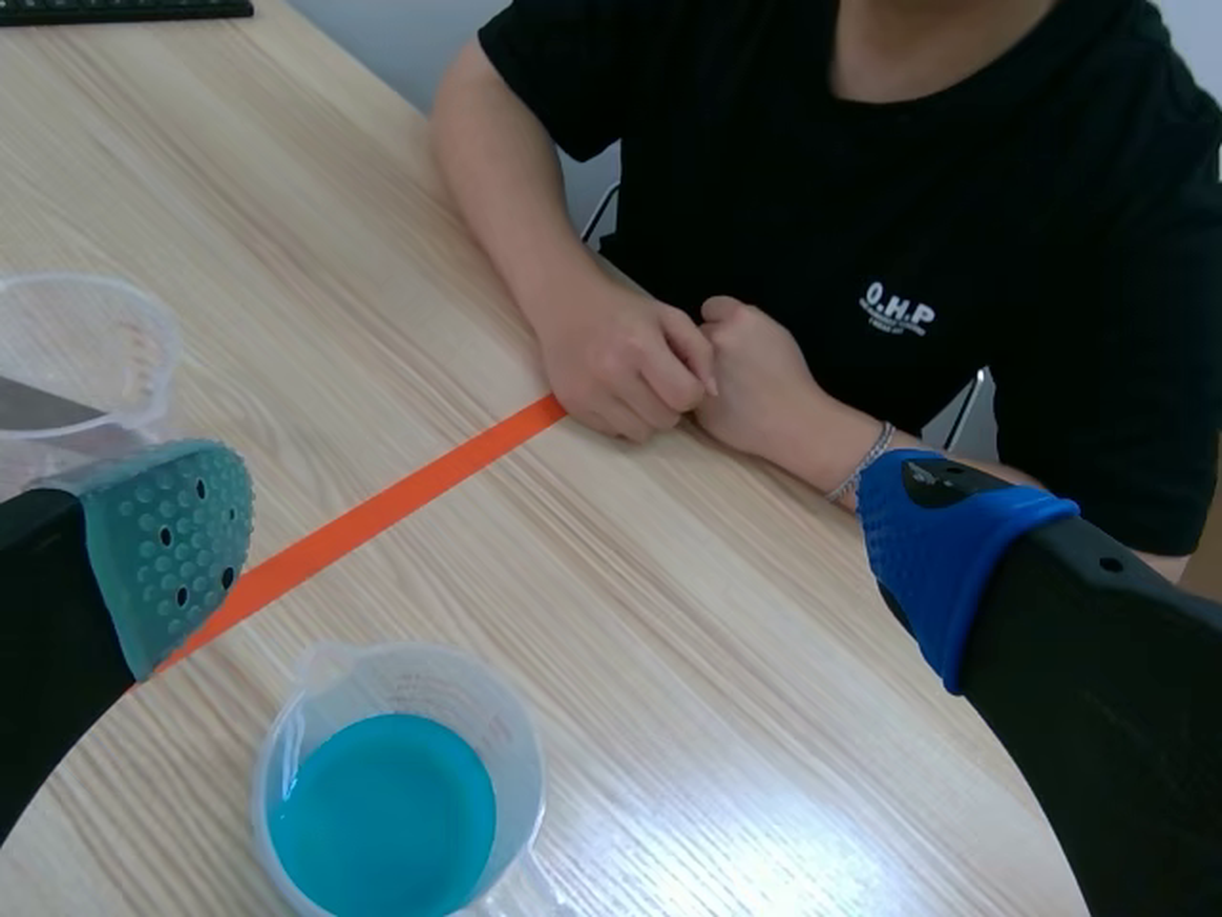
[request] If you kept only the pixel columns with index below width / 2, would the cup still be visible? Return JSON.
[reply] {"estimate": "yes"}
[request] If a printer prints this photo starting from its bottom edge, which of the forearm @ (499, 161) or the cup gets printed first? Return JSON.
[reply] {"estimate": "the cup"}
